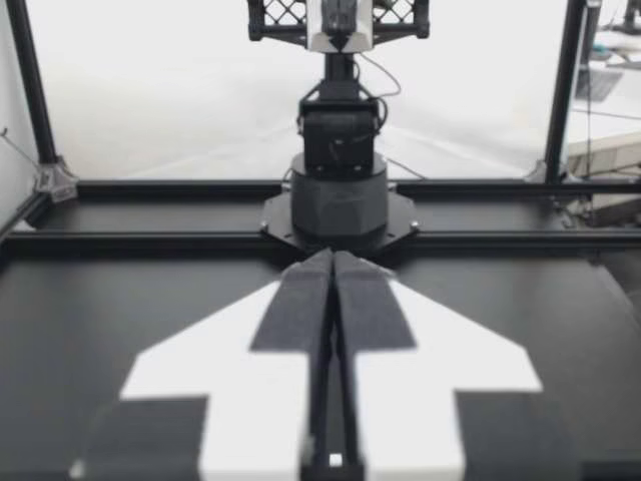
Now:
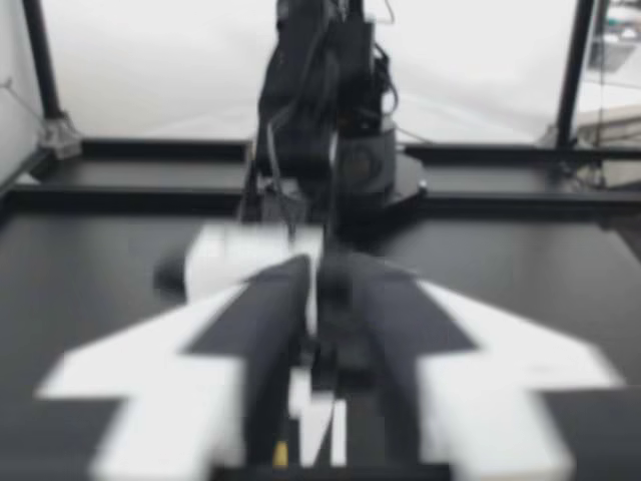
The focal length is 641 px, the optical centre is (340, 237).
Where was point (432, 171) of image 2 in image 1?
[424, 210]
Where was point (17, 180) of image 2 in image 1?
[14, 228]
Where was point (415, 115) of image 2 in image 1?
[406, 151]
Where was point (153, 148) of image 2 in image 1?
[149, 191]
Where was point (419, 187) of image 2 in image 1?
[411, 227]
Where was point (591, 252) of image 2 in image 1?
[581, 289]
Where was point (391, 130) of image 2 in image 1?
[383, 171]
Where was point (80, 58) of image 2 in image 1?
[76, 104]
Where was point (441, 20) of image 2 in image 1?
[429, 59]
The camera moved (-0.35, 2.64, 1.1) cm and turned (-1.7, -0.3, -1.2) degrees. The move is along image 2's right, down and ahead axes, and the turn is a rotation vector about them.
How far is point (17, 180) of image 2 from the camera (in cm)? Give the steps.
Same point in image 1: (14, 228)
Lens distortion: small
Without the rotation = (14, 228) rotated by (1.7, 0.3, 1.2) degrees = (18, 202)
Disparity in y = 202 − 180 = 22 px
Pixels from centre = 202 − 237 = -35 px
Depth = (focal length × move down − pixels from centre × move ahead) ÷ disparity = (641 × 2.64 − (-35) × 1.1) ÷ 22 = (1692.24 − (-38.5)) ÷ 22 = 1730.74 ÷ 22 = 78.7 cm
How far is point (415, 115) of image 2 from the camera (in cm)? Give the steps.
Same point in image 1: (406, 151)
Lens distortion: small
Without the rotation = (406, 151) rotated by (1.7, 0.3, 1.2) degrees = (412, 133)
Disparity in y = 133 − 115 = 18 px
Pixels from centre = 133 − 237 = -104 px
Depth = (focal length × move down − pixels from centre × move ahead) ÷ disparity = (641 × 2.64 − (-104) × 1.1) ÷ 18 = (1692.24 − (-114.4)) ÷ 18 = 1806.64 ÷ 18 = 100.4 cm
